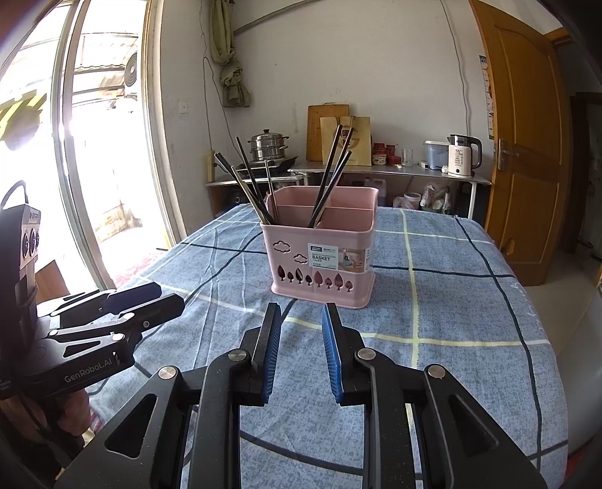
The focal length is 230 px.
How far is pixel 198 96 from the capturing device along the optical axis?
1.258m

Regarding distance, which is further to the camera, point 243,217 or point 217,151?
point 217,151

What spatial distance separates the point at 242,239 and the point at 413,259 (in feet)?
1.211

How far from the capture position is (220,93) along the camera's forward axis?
143.2 centimetres

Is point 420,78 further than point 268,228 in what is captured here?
Yes

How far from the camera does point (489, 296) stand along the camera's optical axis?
0.856 feet

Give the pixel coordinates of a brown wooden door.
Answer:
[527, 150]

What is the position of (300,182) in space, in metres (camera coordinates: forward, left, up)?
(1.341, -0.007, 0.416)

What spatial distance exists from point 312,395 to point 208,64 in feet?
6.538

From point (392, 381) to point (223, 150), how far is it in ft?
6.149

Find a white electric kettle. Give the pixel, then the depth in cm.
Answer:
[463,158], 93.1 cm

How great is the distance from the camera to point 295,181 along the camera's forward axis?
4.365ft

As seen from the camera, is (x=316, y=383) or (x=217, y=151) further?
(x=217, y=151)

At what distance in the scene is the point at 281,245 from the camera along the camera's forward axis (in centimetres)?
30.5

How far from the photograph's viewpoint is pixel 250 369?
72 millimetres

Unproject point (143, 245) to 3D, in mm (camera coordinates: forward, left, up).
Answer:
(2382, 1905, 85)

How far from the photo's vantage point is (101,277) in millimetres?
939

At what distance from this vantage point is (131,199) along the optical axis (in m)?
2.892

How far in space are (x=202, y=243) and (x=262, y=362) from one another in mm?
516
